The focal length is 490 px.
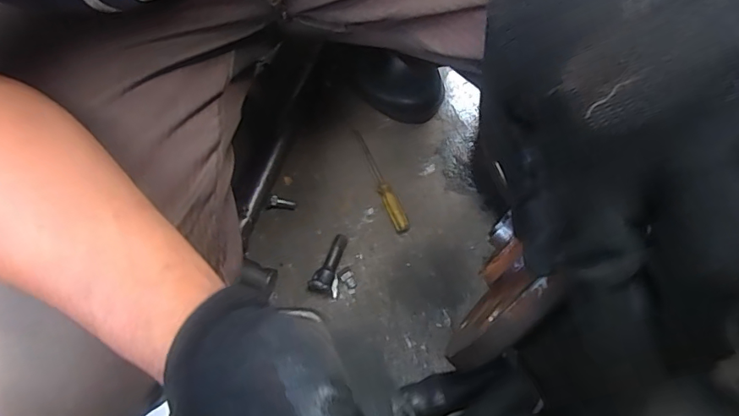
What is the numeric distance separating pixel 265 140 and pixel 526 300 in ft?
1.687

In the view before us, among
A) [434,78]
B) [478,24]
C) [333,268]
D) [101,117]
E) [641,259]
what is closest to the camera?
[641,259]

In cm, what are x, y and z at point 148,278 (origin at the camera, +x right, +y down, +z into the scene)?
(-9.7, 3.1, 21.6)

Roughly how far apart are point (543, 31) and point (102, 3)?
275 mm

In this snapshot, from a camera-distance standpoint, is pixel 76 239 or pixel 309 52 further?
pixel 309 52

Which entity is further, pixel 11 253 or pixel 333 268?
pixel 333 268

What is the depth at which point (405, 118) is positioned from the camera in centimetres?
67.7

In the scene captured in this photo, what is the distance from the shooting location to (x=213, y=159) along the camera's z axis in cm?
36.2

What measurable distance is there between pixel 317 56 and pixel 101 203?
483 mm

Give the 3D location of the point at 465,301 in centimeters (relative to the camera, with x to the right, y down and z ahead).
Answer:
(11.9, 11.6, 60.7)

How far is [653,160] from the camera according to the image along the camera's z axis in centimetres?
12.6

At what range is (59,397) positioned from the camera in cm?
29.0

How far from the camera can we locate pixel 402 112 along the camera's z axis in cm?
67.5

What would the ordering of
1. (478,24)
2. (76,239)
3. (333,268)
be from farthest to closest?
1. (333,268)
2. (478,24)
3. (76,239)

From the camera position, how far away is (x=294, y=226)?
0.631 meters

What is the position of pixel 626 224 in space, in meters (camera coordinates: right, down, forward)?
(0.070, 0.005, 0.134)

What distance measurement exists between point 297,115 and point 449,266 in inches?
11.11

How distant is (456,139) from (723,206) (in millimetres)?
561

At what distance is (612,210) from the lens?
135 millimetres

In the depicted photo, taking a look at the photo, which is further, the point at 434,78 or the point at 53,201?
the point at 434,78

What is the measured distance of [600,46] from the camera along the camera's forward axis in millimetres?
126

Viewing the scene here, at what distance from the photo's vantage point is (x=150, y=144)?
1.068 feet

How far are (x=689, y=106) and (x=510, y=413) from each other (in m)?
0.143
